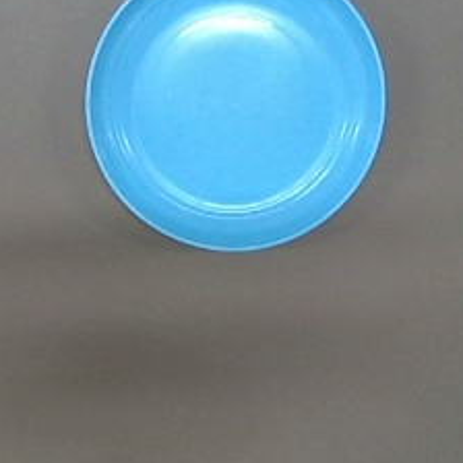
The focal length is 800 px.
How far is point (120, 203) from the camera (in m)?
0.564
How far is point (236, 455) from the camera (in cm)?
60.2
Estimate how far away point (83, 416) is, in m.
0.596
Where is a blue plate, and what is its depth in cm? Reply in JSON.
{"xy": [236, 98], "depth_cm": 54.1}
